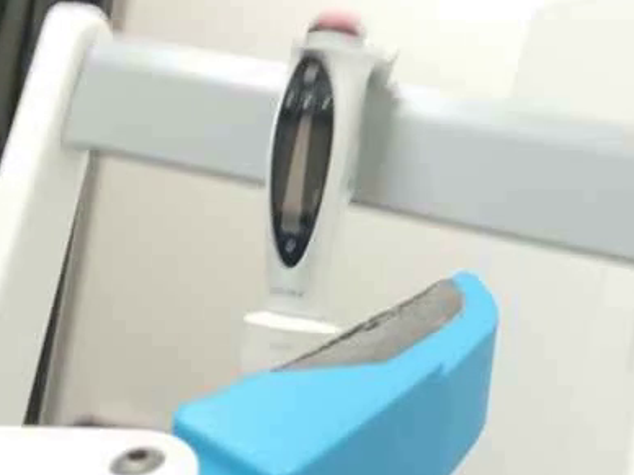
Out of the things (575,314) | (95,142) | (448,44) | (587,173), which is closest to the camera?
(587,173)

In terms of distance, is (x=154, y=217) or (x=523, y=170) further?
(x=154, y=217)

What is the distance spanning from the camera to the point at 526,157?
26.4cm

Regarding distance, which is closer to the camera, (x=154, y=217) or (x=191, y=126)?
(x=191, y=126)

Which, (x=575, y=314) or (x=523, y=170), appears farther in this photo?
(x=575, y=314)

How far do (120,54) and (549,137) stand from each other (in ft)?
0.610

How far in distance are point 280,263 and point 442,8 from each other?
0.825 meters

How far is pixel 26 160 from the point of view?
1.036 ft

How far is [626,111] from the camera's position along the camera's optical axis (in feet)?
1.331

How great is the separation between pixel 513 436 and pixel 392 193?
0.800ft

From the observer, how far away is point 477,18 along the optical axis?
0.984 m

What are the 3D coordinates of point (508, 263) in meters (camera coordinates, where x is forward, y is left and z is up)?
(0.494, -0.135, -0.019)

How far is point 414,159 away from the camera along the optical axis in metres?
0.277

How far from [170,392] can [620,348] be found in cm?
88.8

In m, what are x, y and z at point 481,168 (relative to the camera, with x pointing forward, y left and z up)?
(0.270, -0.063, 0.027)

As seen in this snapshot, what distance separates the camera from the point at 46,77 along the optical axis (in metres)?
0.316

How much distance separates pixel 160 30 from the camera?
3.771ft

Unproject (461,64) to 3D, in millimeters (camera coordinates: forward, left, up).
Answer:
(1000, -207, 250)

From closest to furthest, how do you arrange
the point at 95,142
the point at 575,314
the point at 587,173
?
1. the point at 587,173
2. the point at 95,142
3. the point at 575,314

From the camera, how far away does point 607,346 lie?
14.95 inches

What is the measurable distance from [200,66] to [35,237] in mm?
104

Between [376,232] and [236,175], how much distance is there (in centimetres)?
74.2

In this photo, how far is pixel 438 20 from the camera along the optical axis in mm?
1007
